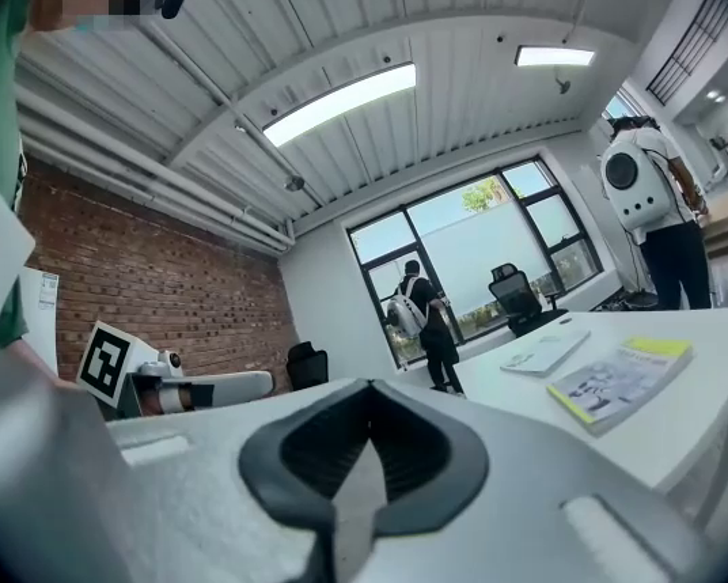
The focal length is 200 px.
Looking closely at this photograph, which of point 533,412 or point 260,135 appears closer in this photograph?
point 533,412

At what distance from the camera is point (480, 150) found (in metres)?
2.331

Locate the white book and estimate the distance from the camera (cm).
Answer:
[545, 352], 49.6 cm

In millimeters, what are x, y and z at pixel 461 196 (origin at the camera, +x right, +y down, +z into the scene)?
(1507, -1470, 2786)

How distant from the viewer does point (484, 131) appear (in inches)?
83.53

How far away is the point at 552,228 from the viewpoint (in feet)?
7.663

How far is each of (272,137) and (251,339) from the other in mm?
1895

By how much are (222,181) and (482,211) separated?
3439 millimetres

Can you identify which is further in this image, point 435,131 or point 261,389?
point 435,131

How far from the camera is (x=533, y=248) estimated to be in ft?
7.948

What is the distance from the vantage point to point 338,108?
115.0cm

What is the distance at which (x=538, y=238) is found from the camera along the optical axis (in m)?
2.360

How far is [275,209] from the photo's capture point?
2535mm

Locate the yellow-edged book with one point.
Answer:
[618, 383]

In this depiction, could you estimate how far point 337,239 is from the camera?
9.539ft

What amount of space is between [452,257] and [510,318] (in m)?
1.159

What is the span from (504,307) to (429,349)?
3.323ft

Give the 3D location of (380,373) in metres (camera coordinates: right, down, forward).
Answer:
(0.219, 1.079, 2.608)

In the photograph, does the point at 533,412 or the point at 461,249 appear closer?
the point at 533,412
